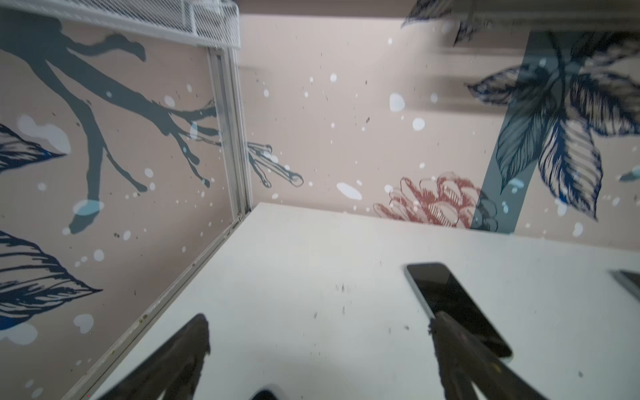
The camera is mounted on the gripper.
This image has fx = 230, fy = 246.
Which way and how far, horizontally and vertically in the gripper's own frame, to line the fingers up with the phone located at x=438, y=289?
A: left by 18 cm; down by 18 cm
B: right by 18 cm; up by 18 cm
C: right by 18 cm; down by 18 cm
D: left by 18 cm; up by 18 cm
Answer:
C
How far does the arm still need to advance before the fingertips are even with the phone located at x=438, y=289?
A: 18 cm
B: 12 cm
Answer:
A
